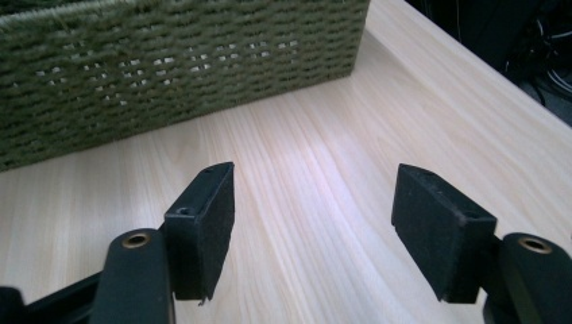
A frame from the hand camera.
more distant: the spot at pixel (487, 88) or the spot at pixel (459, 215)	The spot at pixel (487, 88).
sensor-to-spot at pixel (26, 103) distance	0.218 metres.
the spot at pixel (449, 58)/the spot at pixel (561, 189) closer to camera	The spot at pixel (561, 189).
camera-nearest of the spot at pixel (433, 232) and the spot at pixel (128, 178)	The spot at pixel (433, 232).
point-to-point distance the spot at pixel (449, 58)–the spot at pixel (487, 88)	0.059 metres.
